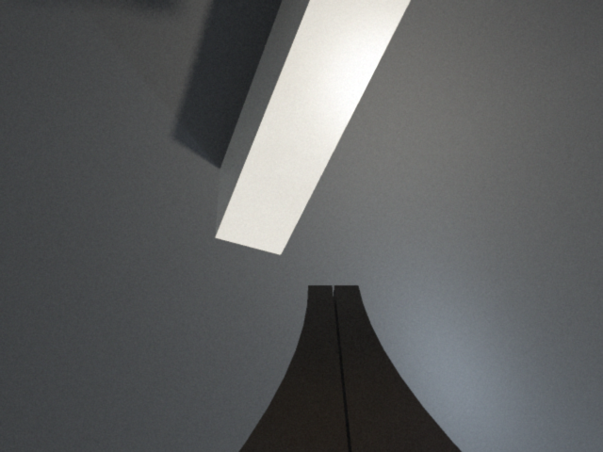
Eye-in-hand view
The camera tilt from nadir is 36 degrees.
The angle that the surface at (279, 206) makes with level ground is 0 degrees.
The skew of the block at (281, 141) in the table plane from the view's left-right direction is 66 degrees.
